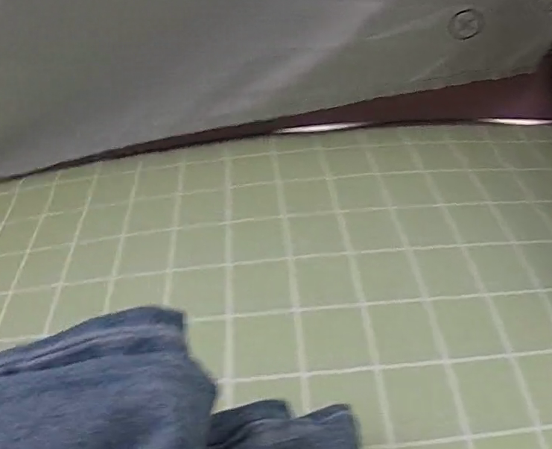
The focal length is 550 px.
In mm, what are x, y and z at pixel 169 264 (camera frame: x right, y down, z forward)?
(-66, 24, 342)

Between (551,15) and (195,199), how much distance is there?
34.5 cm

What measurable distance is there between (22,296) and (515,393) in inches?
11.72

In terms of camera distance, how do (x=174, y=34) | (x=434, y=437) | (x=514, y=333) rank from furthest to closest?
1. (x=174, y=34)
2. (x=514, y=333)
3. (x=434, y=437)

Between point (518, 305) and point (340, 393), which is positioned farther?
point (518, 305)

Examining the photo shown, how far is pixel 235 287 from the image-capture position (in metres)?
0.320

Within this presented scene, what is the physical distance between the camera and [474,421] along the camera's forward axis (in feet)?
0.779

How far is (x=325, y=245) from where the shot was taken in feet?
1.138

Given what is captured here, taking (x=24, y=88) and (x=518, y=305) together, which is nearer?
(x=518, y=305)

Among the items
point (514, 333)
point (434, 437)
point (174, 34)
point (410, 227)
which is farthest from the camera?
point (174, 34)

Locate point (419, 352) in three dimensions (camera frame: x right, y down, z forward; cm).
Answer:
(7.4, 6.2, 27.3)

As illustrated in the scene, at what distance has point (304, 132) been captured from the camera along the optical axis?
472 millimetres

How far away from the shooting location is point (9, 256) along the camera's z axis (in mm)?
369

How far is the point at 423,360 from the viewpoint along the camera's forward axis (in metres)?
0.268

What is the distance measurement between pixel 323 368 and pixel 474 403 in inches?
3.04

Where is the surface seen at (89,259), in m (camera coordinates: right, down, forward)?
(-0.123, 0.021, 0.356)

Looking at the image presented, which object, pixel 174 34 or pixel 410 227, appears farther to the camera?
pixel 174 34

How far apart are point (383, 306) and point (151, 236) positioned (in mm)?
162

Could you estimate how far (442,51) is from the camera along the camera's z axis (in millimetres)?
454

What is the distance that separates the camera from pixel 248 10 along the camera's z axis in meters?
0.418

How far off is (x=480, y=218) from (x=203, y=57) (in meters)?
0.245

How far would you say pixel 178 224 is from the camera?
0.377 meters

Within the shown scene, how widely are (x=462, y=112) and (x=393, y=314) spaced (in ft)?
0.859
